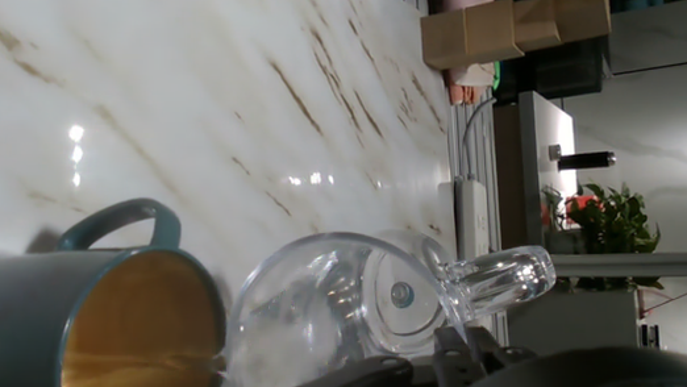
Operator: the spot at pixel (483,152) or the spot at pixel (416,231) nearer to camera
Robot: The spot at pixel (416,231)
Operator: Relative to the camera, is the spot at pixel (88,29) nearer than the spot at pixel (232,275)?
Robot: Yes
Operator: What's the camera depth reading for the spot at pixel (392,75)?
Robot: 0.699 metres
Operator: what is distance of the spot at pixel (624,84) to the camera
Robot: 3.429 metres
